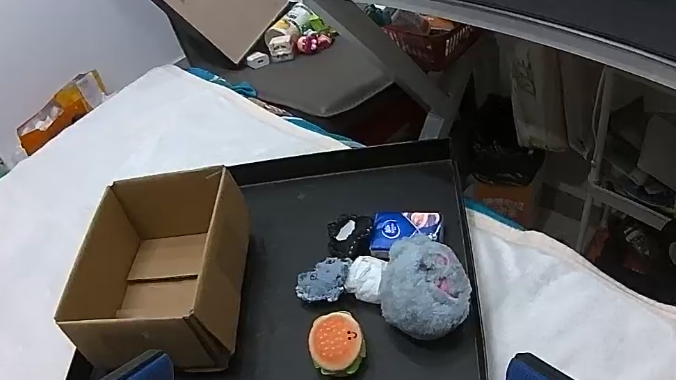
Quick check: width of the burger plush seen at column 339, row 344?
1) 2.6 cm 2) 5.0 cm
2
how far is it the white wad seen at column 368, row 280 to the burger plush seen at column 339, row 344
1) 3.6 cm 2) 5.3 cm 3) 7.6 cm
3
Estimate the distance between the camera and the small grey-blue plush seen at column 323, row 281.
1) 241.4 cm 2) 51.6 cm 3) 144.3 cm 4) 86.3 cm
2
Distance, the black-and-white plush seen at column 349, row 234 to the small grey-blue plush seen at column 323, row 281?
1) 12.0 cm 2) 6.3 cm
2
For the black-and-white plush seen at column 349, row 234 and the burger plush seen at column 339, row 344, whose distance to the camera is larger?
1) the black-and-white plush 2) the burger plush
1
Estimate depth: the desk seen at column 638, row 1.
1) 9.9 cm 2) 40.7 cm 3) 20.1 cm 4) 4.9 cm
2
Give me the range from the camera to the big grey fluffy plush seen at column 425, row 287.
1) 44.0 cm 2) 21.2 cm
1
